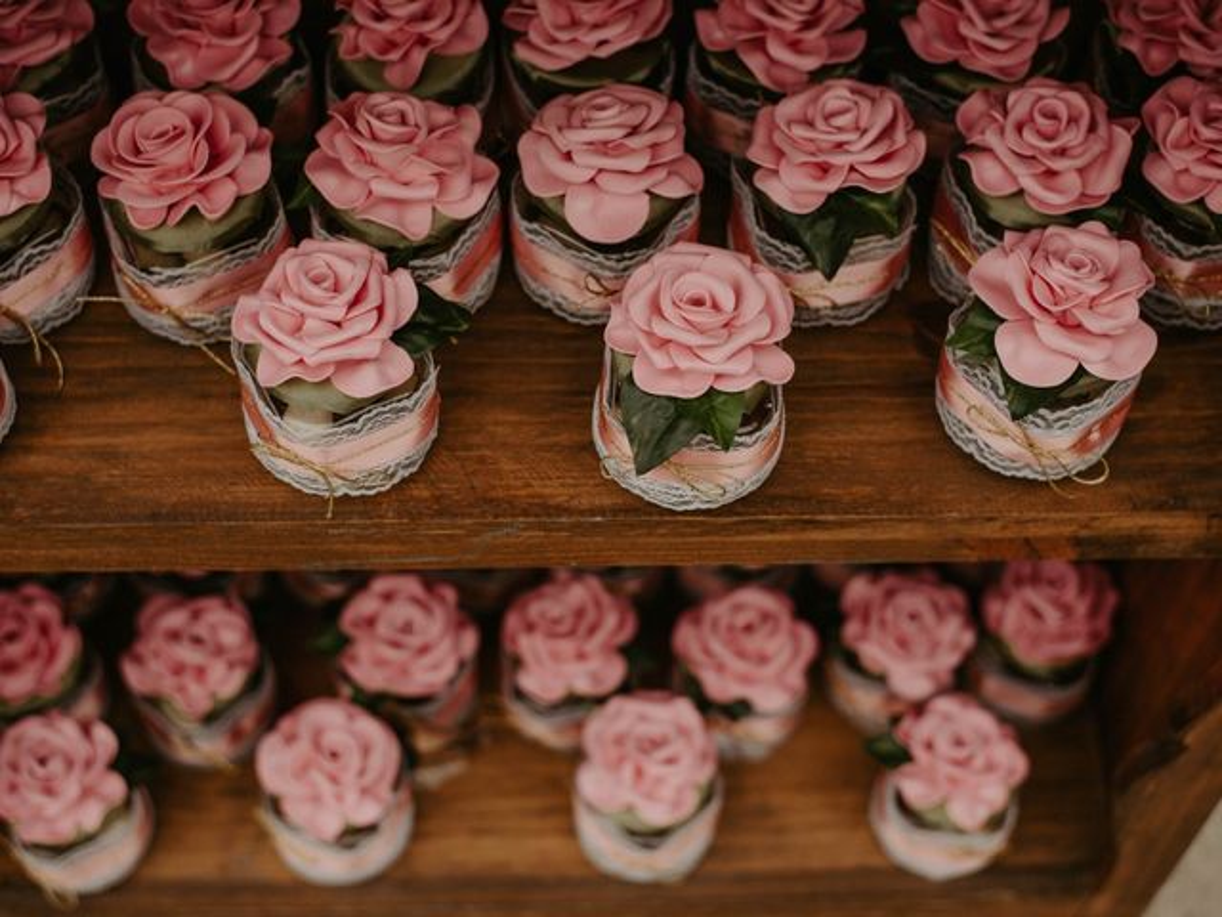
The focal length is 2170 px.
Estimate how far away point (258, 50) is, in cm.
80.9
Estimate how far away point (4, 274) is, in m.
0.775
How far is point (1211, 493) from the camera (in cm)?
77.0
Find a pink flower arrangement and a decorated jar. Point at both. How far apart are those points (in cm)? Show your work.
Pink flower arrangement: at (401, 161), depth ≈ 76.1 cm
Decorated jar: at (694, 379), depth ≈ 71.6 cm
Difference in the image plane ≈ 12.7 cm
Depth difference = 76.1 - 71.6 = 4.5 cm
Distance = sqrt(difference in the image plane^2 + depth difference^2) = sqrt(12.7^2 + 4.5^2) = 13.5 cm
